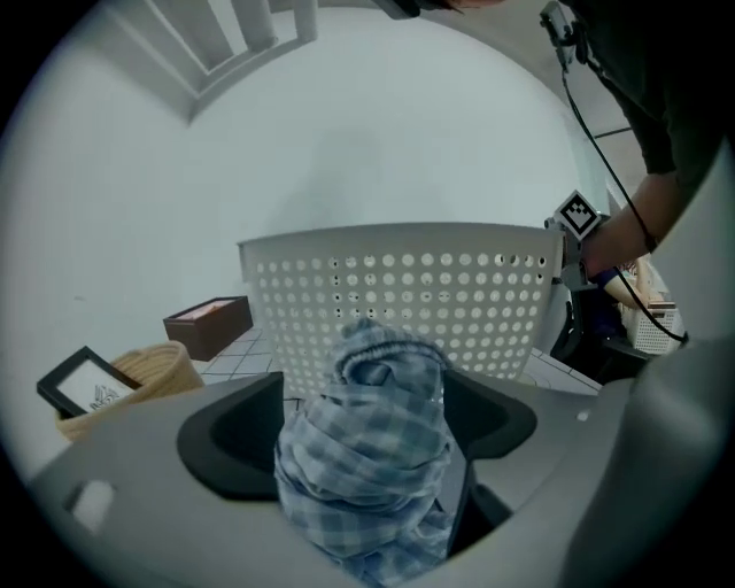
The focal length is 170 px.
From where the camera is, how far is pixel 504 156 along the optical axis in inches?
21.40

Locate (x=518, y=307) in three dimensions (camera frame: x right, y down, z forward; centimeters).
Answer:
(14.7, 1.4, 13.7)

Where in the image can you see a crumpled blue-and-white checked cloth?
(380, 380)

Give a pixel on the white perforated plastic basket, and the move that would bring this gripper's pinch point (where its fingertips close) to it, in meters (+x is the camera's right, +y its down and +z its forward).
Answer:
(392, 288), offset (0.013, -0.057, 0.037)

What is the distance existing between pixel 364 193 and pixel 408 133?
1.003 feet

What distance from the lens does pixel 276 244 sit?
0.486 ft

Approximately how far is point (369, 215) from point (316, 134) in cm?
34.8

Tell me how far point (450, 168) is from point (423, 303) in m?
0.685

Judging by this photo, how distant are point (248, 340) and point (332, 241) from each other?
440 mm

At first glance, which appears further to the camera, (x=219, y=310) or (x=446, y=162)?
(x=446, y=162)

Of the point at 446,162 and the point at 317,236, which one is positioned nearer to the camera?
the point at 317,236

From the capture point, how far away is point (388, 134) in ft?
1.616

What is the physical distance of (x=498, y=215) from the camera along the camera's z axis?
0.609 meters

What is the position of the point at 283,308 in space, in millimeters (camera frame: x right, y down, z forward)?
(-88, 16, 171)

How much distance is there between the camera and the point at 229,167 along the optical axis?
42.7 centimetres

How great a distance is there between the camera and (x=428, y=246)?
130 millimetres

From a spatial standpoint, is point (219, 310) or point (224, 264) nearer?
point (219, 310)

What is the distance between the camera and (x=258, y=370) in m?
0.302

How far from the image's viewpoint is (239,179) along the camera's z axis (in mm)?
447
